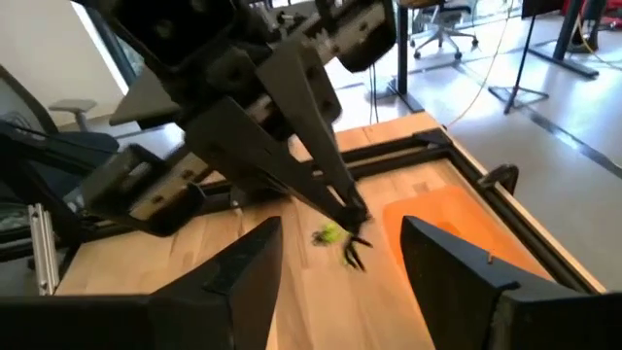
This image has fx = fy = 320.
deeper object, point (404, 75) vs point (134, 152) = Point (404, 75)
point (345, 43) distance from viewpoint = 6.6 inches
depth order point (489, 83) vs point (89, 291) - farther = Point (489, 83)
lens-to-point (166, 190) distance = 6.3 inches
